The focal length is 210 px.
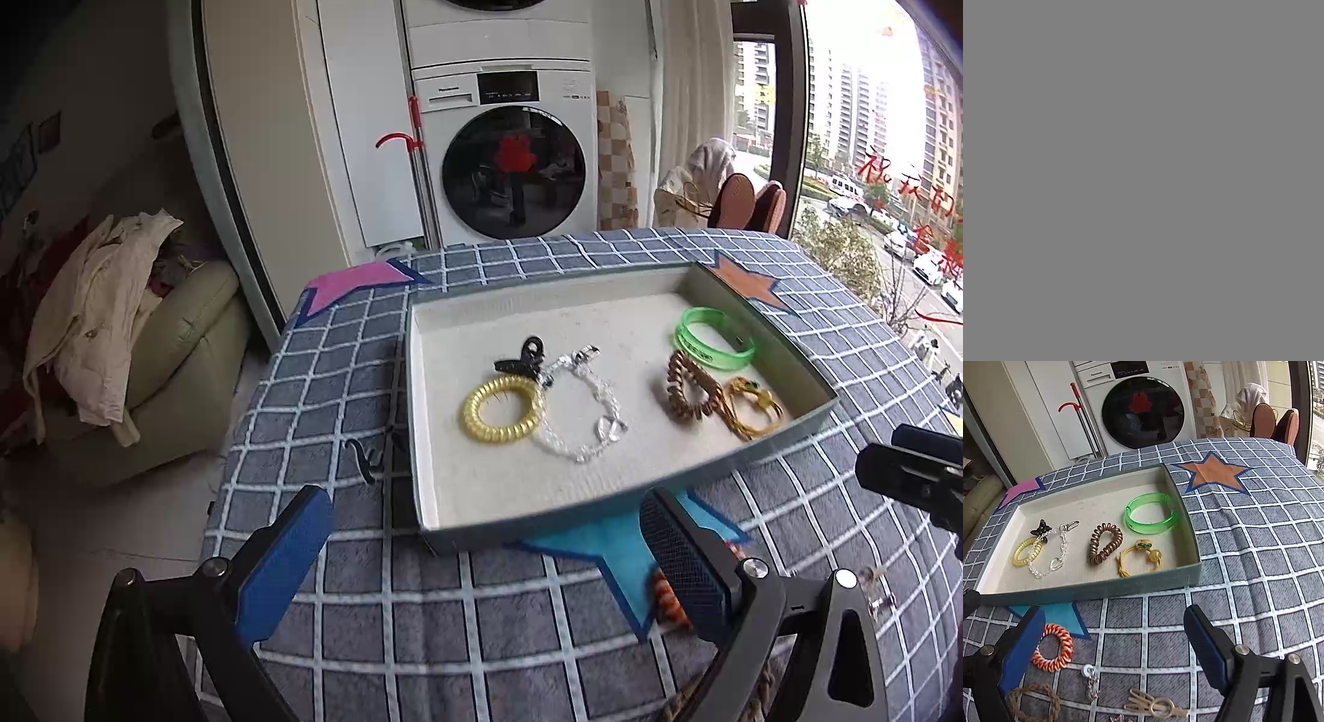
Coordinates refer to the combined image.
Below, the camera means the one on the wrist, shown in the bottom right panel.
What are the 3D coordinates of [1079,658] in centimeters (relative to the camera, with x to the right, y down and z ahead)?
(-5.8, 11.3, 16.6)

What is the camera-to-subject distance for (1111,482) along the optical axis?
33.6 cm

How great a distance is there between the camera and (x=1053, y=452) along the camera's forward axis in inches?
40.09

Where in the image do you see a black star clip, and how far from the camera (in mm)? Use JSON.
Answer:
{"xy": [1042, 528], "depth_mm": 287}

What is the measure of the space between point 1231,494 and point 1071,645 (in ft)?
0.961

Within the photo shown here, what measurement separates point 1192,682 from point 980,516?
110.1cm

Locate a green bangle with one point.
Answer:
[1151, 513]

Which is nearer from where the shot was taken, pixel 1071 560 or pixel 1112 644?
pixel 1112 644

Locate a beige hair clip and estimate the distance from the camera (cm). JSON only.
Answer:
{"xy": [1156, 705], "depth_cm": 12.7}

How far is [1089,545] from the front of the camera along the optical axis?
26.4 cm

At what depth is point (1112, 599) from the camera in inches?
8.22

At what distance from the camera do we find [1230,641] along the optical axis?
0.078 meters

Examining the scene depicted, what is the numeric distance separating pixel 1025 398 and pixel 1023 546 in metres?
0.951

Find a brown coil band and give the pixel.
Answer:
[1105, 544]

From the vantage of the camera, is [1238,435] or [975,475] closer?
[1238,435]

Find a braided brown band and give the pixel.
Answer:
[1034, 705]

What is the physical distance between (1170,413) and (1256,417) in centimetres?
59.3

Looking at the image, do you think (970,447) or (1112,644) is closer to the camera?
(1112,644)

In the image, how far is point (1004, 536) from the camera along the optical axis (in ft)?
0.964

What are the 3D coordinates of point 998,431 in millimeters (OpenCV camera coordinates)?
(-726, -602, 761)

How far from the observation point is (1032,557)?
0.863 ft

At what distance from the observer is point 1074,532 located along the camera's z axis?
290 millimetres

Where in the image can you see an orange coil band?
[1056,648]
